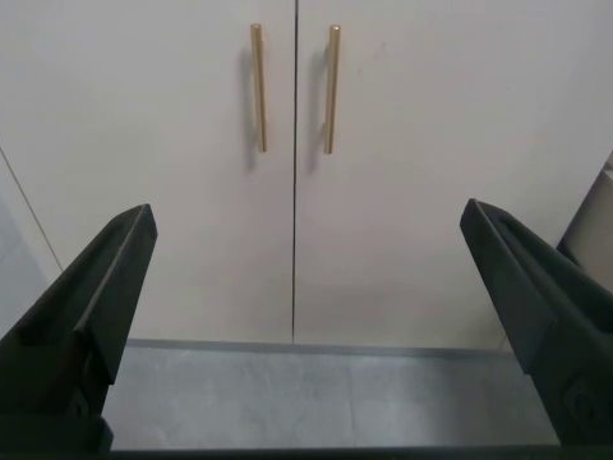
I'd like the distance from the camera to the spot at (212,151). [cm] The spot at (212,151) lies at roughly 53.0cm from the camera.
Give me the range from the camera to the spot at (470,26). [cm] The range from the camera to the spot at (470,26) is 44.5cm.
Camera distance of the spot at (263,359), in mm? From where the picture was taken, the spot at (263,359) is about 893mm away.
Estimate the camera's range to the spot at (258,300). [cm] Seen from the camera, the spot at (258,300) lies at a depth of 72.6cm.
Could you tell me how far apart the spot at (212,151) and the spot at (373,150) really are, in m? Measured point to point, the spot at (212,151) and the spot at (373,150) are 0.208m apart.
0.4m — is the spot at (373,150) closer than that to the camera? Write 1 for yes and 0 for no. 0
